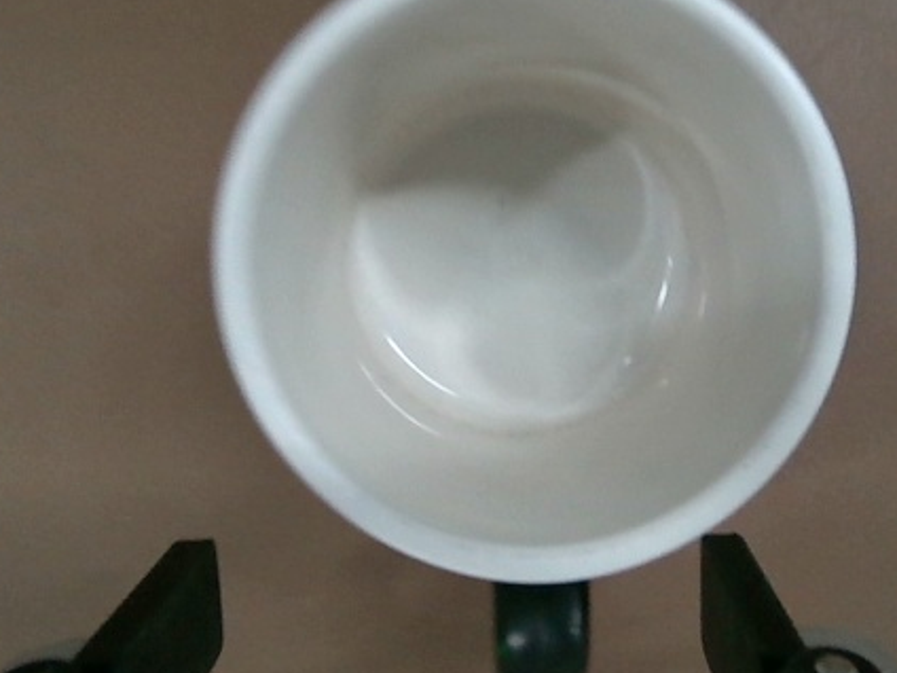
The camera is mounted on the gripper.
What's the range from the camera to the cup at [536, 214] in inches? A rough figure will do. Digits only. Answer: 8
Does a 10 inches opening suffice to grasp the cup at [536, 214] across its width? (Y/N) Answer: Y.
